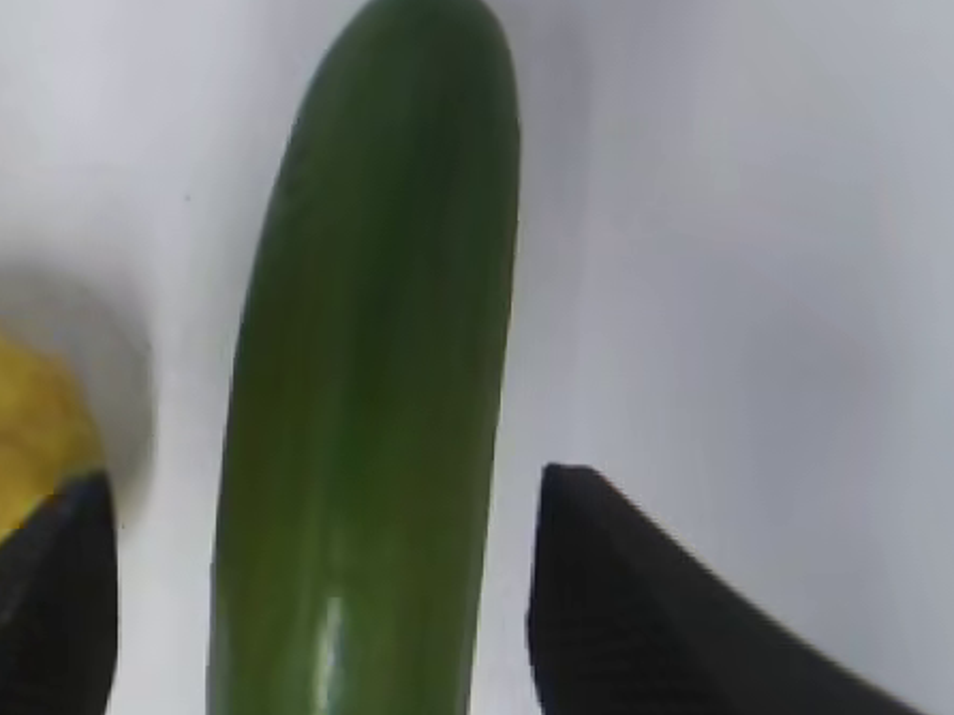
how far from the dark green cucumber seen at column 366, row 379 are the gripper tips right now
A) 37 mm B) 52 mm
B
